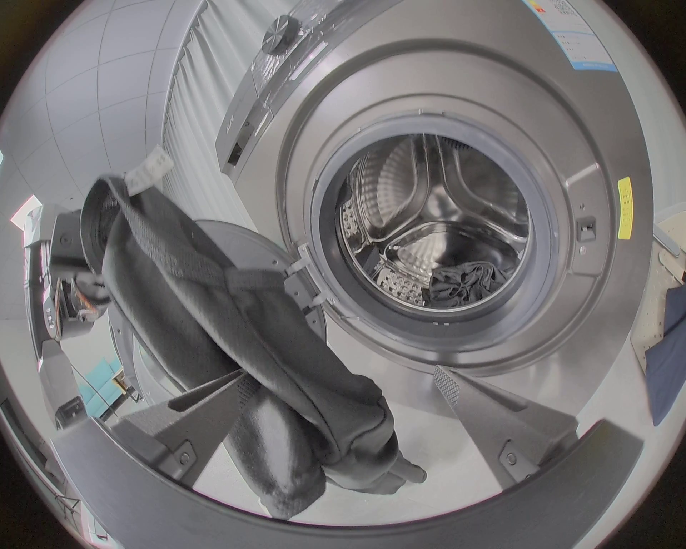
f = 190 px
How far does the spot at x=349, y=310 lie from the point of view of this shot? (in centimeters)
About 35.5 cm.
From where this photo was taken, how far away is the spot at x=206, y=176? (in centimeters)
About 133.1 cm.
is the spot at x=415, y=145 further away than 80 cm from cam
no
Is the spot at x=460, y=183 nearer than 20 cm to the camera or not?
no
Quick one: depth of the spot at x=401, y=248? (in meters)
Roughly 0.560 m.
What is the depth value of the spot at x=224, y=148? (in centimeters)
Around 27.9 cm.
